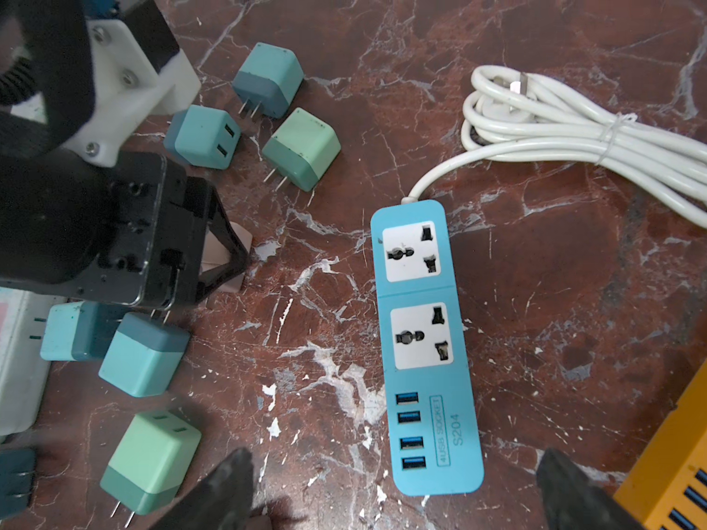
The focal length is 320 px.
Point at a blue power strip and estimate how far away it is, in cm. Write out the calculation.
Position in the image: (433, 429)
Opposite edges: (382, 354), (464, 344)
Size in pixels = √((464 − 382)² + (354 − 344)²) = 83 px
Physical size ≈ 4.9 cm
Depth = focal length × physical size ÷ size in pixels = 320 × 4.9 ÷ 83 = 18.9 cm
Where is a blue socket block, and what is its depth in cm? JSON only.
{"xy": [146, 349], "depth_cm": 21.9}
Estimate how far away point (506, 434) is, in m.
0.20
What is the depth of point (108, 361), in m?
0.22
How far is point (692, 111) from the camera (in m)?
0.22
